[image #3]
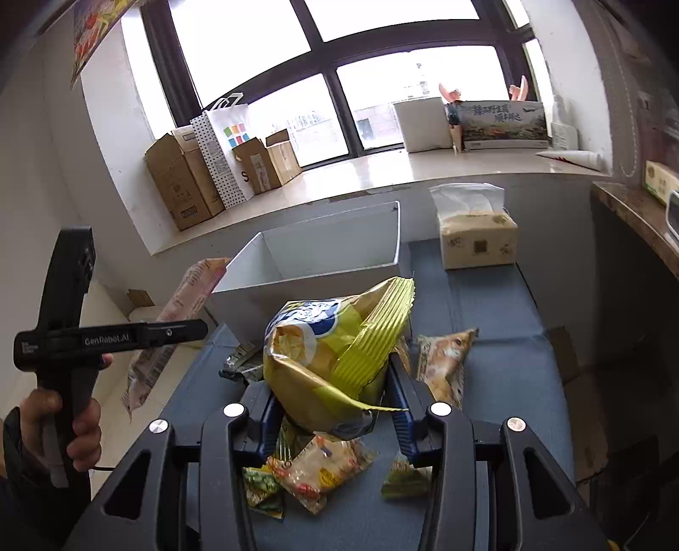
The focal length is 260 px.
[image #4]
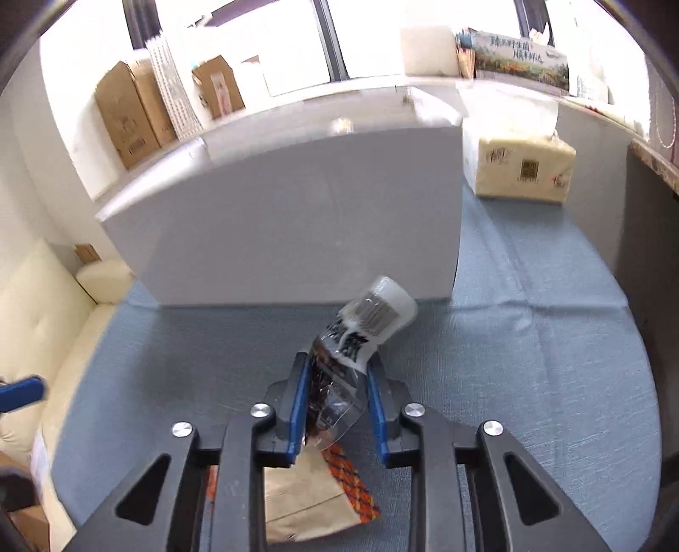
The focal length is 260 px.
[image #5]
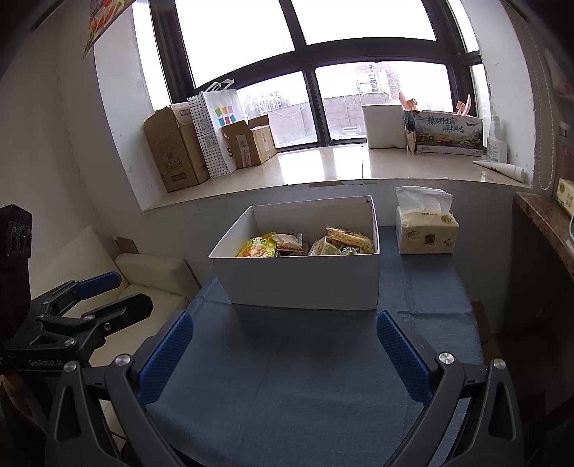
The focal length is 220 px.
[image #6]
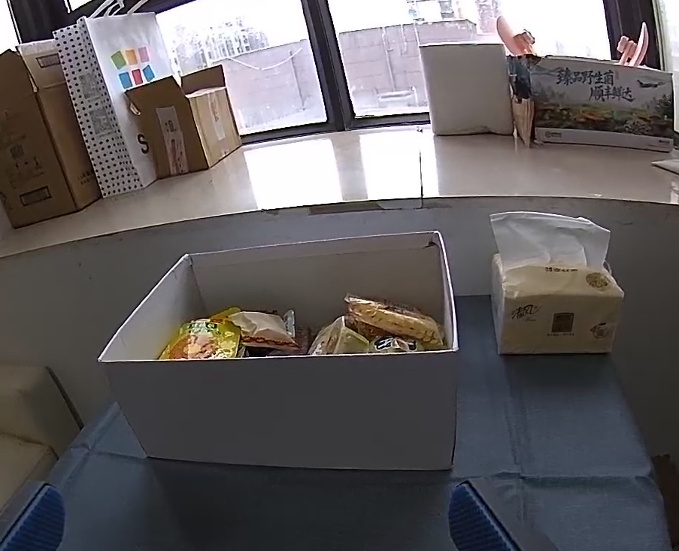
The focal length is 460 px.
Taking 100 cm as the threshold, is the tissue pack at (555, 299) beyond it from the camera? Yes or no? No.
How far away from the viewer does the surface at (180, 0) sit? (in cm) 95.9
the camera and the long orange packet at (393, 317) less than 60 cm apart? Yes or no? Yes.
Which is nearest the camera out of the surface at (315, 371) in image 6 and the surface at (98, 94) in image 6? surface at (315, 371) in image 6
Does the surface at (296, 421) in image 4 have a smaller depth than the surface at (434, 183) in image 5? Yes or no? Yes.
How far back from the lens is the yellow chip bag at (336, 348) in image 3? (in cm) 9.1
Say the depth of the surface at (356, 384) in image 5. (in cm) 24.9
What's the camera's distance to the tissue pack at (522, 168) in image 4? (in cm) 20.8
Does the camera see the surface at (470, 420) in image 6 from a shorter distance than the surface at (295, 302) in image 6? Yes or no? Yes.
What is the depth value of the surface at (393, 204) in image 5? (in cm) 50.6
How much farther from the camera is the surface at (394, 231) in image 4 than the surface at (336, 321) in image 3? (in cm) 4.2
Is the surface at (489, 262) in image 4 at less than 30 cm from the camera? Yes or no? Yes.
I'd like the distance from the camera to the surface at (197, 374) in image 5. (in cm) 31.1
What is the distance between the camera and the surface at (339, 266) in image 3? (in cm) 51.7
